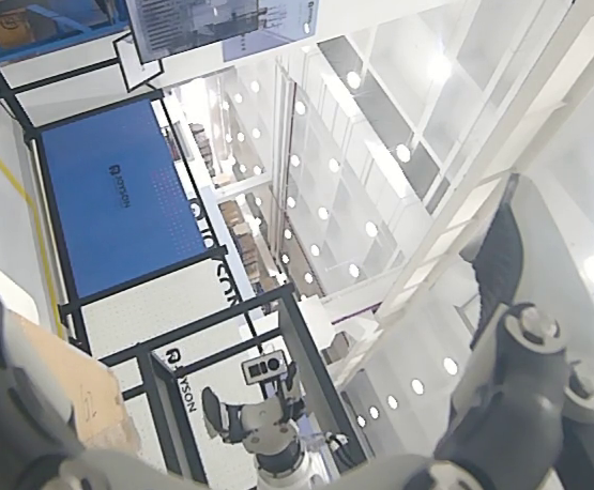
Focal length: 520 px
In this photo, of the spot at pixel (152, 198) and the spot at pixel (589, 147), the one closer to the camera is the spot at pixel (152, 198).
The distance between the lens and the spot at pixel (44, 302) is 3.10 m.
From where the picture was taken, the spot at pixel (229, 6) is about 2.94 m away.
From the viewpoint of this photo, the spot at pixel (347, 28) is 4.03 m away.
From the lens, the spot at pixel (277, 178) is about 6.39 m away.
